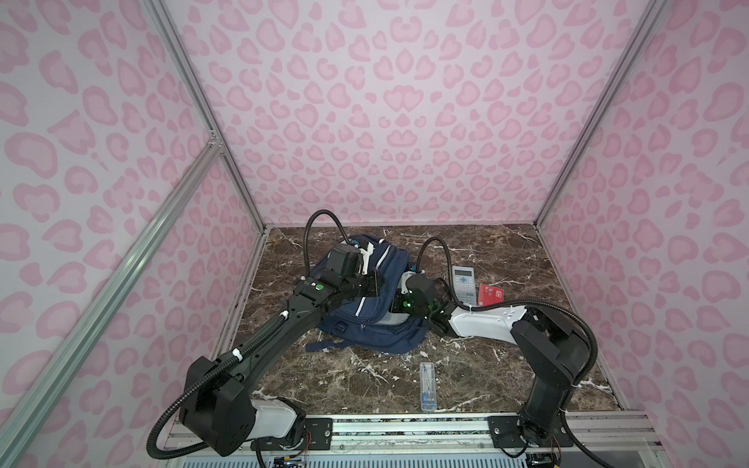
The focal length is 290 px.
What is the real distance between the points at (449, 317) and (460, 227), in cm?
63.9
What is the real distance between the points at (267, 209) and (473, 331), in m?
0.956
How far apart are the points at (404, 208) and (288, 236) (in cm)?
49.1
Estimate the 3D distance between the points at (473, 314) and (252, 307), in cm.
73.9
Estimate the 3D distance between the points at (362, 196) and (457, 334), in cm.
69.1
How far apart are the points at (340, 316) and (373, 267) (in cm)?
17.7
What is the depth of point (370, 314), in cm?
79.0
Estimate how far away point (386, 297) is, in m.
0.789
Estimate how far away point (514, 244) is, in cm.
116.8
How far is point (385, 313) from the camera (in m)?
0.788
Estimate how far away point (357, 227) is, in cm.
122.8
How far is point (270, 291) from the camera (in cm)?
103.2
